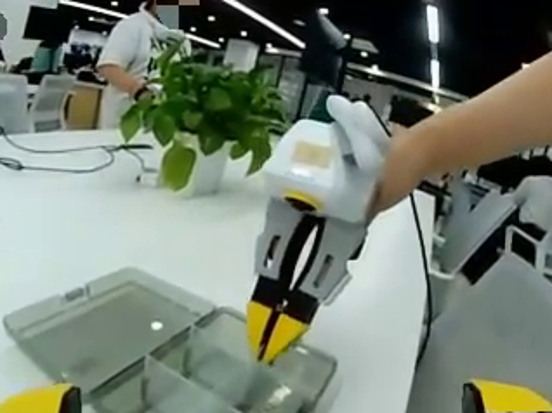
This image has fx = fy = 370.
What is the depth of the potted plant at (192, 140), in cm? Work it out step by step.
Real size ≈ 26.8 cm
Endpoints: (164, 185), (238, 71)
Size in pixels = √((238 - 164)² + (185 - 71)²) = 136 px
Depth = focal length × real size / size in pixels = 370 × 26.8 / 136 = 72.9 cm
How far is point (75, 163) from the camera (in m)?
0.760
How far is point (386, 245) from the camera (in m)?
0.751
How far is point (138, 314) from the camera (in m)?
0.306
